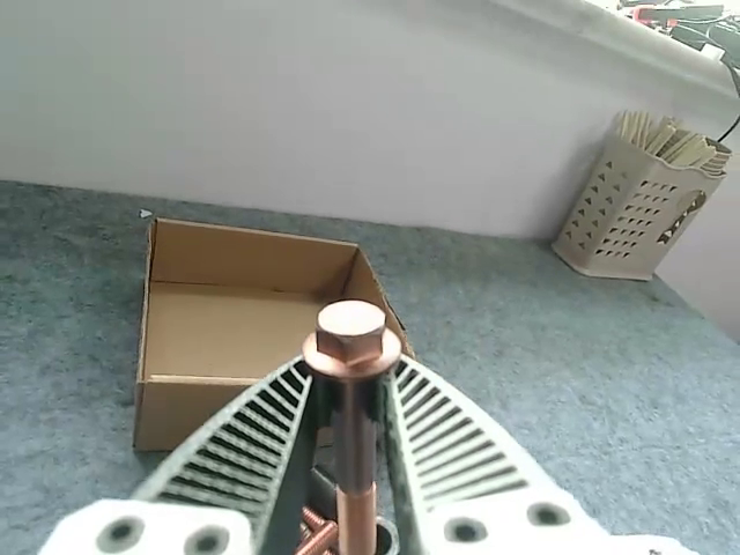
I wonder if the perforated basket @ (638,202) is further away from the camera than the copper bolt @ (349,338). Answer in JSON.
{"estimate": true}
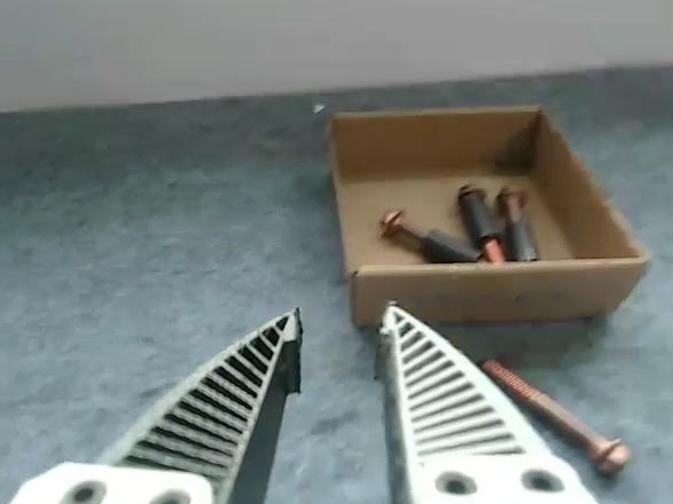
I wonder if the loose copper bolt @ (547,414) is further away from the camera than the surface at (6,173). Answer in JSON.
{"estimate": false}
